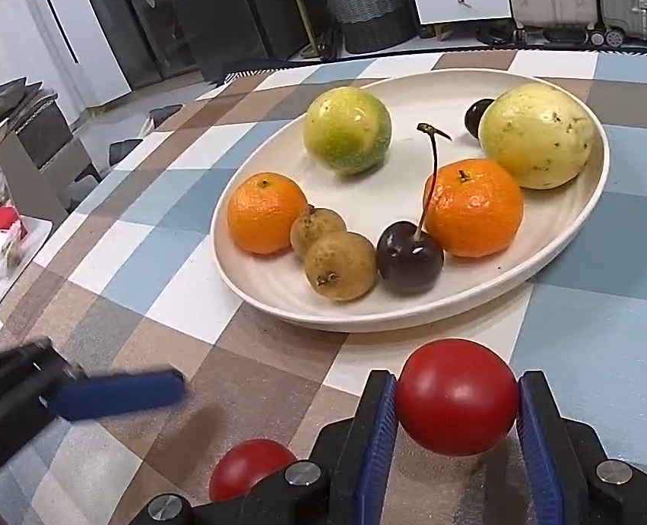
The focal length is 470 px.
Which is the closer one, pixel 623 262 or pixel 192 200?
pixel 623 262

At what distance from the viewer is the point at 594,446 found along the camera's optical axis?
0.077 metres

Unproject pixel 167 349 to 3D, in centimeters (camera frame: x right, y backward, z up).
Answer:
(-8.1, -22.7, -4.2)

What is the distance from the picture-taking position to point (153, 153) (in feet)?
1.452

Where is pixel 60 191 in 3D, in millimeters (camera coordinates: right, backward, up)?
(-1074, -1637, 276)

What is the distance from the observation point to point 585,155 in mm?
170

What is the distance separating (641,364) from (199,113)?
0.467 meters

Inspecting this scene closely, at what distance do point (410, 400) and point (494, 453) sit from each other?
4.4 centimetres

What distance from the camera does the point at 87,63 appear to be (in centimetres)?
277.6

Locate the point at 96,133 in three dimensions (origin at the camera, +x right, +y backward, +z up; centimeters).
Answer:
(-153.8, -272.2, 81.3)

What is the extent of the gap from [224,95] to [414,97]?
27.7 cm

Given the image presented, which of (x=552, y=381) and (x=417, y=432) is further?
(x=552, y=381)

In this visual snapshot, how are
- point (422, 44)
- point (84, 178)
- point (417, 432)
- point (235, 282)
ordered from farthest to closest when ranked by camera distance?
1. point (84, 178)
2. point (422, 44)
3. point (235, 282)
4. point (417, 432)

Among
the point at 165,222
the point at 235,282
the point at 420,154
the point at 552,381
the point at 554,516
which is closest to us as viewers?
the point at 554,516

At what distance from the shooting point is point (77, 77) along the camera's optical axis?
9.679ft

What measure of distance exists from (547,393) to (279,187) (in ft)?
0.521

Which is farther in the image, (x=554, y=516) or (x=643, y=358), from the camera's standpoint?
(x=643, y=358)

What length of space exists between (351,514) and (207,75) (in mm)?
2472

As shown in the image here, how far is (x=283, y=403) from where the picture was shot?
0.577 feet

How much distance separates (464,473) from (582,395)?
0.152ft

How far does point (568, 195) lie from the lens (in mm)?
185

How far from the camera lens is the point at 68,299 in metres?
0.310

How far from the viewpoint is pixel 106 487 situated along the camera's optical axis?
0.592 ft
